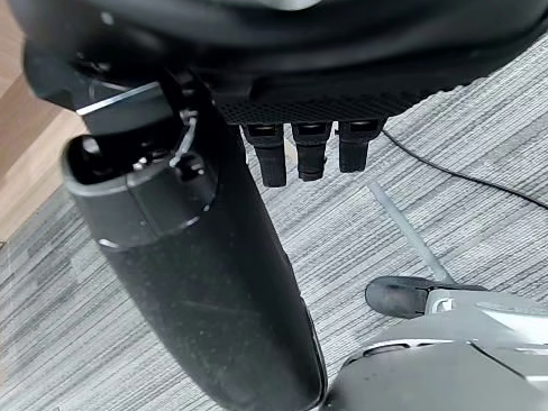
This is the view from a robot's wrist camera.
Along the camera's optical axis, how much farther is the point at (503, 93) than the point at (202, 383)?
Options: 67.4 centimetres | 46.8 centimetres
46.8 centimetres
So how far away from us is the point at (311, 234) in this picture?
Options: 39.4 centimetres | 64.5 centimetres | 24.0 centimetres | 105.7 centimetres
64.5 centimetres
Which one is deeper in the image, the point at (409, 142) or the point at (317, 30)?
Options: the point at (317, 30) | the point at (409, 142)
the point at (409, 142)
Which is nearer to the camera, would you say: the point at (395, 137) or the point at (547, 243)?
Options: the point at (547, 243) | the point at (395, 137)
the point at (547, 243)
